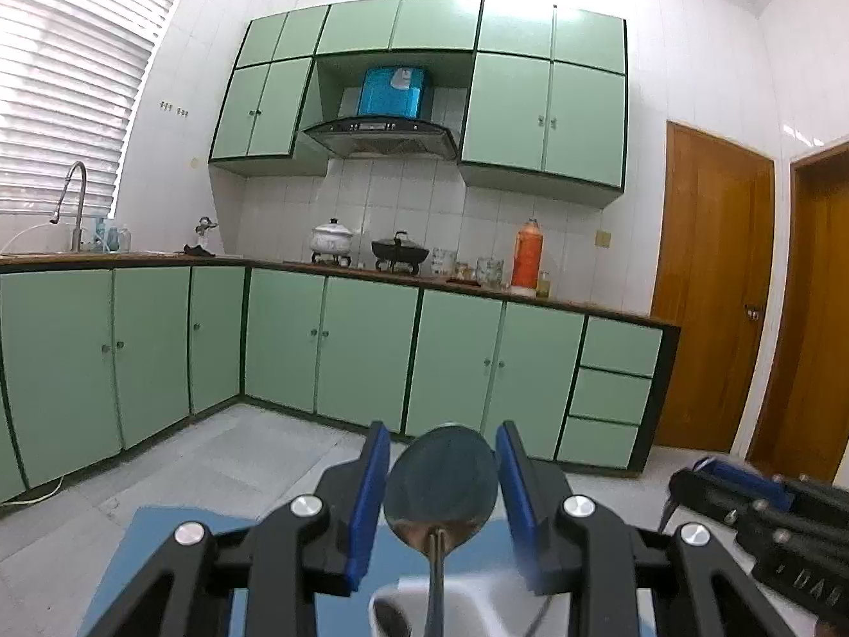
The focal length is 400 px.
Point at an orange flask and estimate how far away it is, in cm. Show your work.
Location: (530, 238)
Endpoints: (522, 294), (532, 218)
Size in pixels = √((532 - 522)² + (294 - 218)²) = 77 px
Actual size ≈ 35.0 cm
Distance from the camera = focal length · actual size / size in pixels = 400 · 35.0 / 77 = 181.8 cm
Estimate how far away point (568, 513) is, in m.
0.072
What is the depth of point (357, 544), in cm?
7.2
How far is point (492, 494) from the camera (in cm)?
10.7
